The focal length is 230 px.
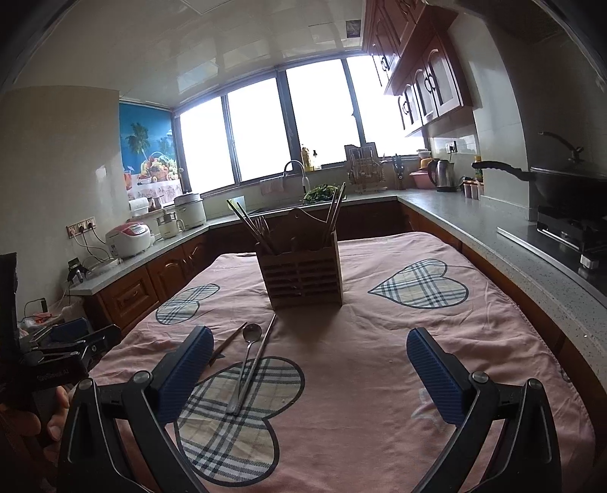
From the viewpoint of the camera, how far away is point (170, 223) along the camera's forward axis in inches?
61.55

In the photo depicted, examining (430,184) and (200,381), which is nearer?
(200,381)

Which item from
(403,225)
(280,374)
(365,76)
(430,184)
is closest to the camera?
(280,374)

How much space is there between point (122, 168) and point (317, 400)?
2.126 metres

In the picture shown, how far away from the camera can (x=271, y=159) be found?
2.192 m

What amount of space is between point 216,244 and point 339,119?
5.327 feet

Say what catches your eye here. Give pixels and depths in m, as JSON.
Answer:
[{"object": "wooden slatted utensil holder", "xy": [302, 276], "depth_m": 0.426}, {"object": "metal chopstick", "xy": [255, 363], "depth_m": 0.311}, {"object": "wooden chopstick", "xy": [227, 342], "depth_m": 0.365}, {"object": "kettle", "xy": [442, 172], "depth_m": 1.309}]

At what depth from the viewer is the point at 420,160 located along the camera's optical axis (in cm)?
165.9

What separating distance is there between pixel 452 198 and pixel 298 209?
1.003 meters

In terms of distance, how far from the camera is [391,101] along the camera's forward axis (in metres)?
1.736

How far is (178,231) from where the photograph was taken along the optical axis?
166.8 centimetres

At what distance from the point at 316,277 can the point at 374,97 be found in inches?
87.48

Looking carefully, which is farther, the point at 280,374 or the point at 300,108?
the point at 300,108

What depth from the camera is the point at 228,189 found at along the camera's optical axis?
216.7 centimetres

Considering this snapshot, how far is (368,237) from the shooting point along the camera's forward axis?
5.028 feet

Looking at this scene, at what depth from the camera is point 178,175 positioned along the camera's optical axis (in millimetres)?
2253

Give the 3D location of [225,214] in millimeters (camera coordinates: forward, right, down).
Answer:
(2248, -844, -466)

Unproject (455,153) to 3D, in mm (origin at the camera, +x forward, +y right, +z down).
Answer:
(1361, 1101, -803)
